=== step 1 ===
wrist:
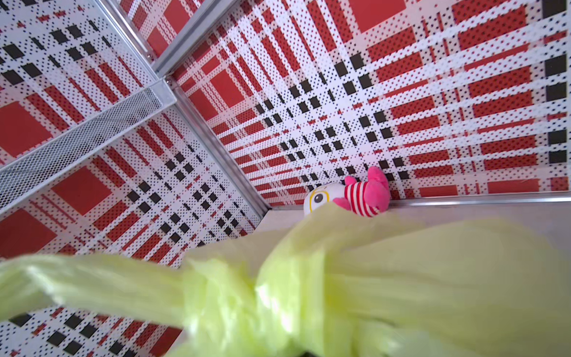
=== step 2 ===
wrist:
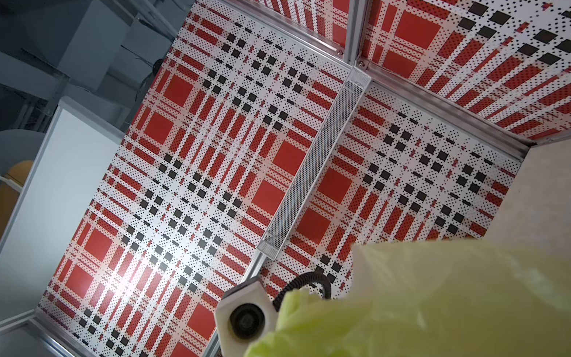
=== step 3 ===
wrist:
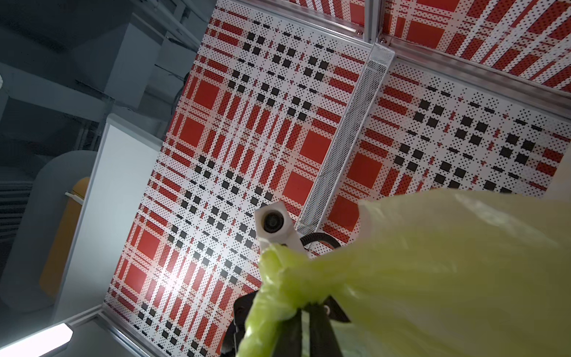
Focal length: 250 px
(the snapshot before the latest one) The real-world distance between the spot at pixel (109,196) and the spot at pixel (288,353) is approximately 887 millimeters.
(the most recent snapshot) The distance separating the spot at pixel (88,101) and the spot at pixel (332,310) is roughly 2815 millimeters.
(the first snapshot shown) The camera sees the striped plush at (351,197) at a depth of 478 millimeters.
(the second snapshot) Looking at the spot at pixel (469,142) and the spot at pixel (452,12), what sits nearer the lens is the spot at pixel (452,12).
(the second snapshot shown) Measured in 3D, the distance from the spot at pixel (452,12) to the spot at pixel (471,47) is 78 millimeters.
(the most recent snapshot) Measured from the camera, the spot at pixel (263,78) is 728 millimeters away.
